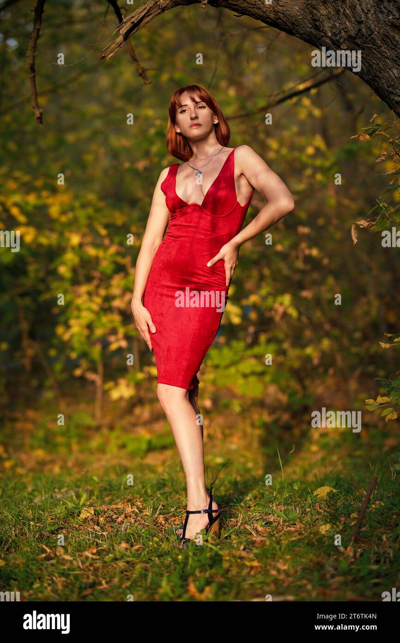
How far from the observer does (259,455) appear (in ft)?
20.9

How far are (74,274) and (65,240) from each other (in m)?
0.71

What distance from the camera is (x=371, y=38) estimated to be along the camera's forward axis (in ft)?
9.41

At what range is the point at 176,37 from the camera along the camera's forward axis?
11.4m

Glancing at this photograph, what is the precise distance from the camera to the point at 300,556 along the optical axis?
8.96ft

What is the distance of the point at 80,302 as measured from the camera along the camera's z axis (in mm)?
6562

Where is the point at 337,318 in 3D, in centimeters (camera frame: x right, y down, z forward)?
(174, -4, 727)

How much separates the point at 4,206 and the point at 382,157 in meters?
4.88

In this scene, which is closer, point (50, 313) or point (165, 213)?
point (165, 213)

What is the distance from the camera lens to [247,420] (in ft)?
23.5

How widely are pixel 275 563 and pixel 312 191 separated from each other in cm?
580

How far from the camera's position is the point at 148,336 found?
3146 millimetres

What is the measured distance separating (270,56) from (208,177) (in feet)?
28.3

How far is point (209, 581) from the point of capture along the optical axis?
8.59ft

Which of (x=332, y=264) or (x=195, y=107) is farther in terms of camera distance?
(x=332, y=264)

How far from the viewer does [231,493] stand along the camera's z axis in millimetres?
3883

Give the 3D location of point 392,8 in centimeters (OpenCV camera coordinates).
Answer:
(95, -154, 282)

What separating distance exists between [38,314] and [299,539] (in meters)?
7.01

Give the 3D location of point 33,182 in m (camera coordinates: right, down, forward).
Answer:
(-1.96, -1.63, 6.73)

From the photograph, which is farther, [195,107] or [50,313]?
[50,313]

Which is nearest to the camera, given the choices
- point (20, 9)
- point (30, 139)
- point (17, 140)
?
point (20, 9)

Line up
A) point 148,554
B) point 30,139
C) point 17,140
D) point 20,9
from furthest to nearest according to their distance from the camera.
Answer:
point 30,139 → point 17,140 → point 20,9 → point 148,554

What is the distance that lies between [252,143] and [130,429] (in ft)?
13.2
